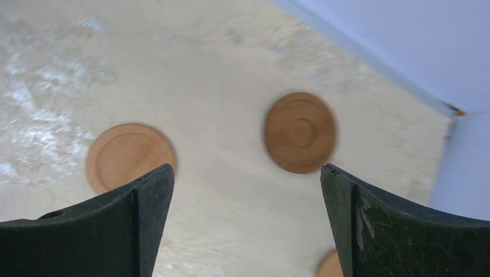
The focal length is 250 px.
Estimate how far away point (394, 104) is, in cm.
40.6
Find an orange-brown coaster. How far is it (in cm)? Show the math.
Location: (132, 148)
Edge pixels: (86, 166), (168, 142)
Apparent size = √((168 − 86)² + (166 − 142)²) = 85 px
Real size ≈ 8.7 cm
Distance from the camera = focal length × real size ÷ apparent size = 250 × 8.7 ÷ 85 = 25.6 cm
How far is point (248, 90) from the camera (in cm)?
32.6
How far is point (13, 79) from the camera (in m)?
0.247
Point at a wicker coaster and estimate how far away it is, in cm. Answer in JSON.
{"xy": [332, 264], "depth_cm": 35.1}
